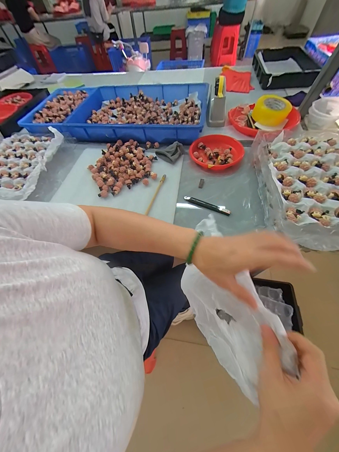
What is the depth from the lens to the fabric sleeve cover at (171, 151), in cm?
55.7
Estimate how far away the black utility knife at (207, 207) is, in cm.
44.9
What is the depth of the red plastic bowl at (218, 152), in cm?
55.3
